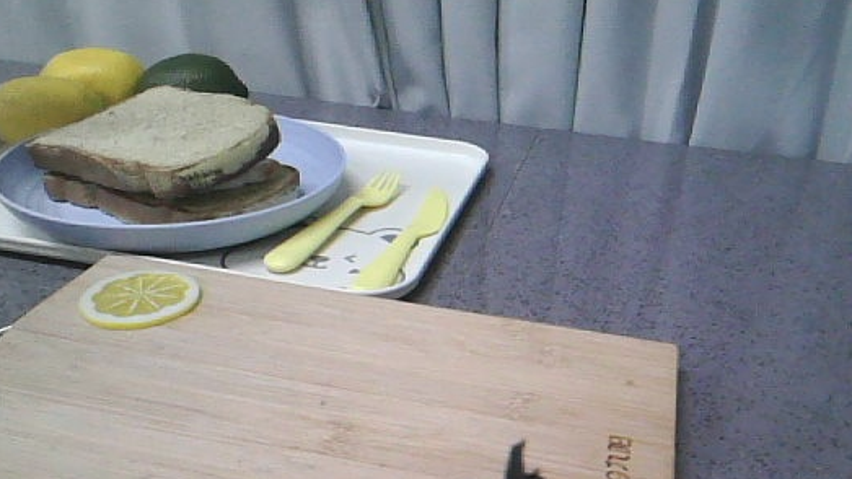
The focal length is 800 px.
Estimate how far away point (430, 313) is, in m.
0.434
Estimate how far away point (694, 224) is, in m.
0.599
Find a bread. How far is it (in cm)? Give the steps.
Position in the image: (170, 142)
Endpoints: (84, 179), (259, 104)
Size in the image = √((259 - 84)² + (179 - 104)²) = 190 px
Actual size ≈ 12.0 cm
Distance from the camera = focal length · actual size / size in the image = 800 · 12.0 / 190 = 50.5 cm
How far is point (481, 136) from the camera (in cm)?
73.9
